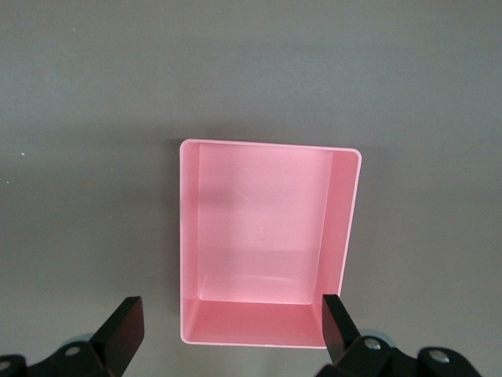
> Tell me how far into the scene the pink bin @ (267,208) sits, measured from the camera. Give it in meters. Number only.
0.522
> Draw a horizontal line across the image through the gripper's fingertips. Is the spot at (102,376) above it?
no
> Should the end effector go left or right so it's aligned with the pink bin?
right
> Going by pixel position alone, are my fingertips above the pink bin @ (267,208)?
no
